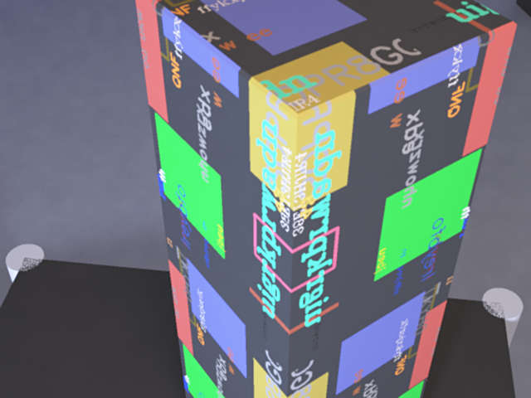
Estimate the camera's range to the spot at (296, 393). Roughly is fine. 223mm
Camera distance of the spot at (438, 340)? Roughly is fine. 363mm
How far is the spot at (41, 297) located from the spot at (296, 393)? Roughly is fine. 201mm
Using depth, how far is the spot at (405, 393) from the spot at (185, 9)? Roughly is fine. 165mm
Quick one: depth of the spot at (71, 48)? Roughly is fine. 2589mm
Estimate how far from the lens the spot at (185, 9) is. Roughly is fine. 184mm
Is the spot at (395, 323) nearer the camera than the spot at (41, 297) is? yes
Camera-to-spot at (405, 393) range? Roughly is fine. 276mm
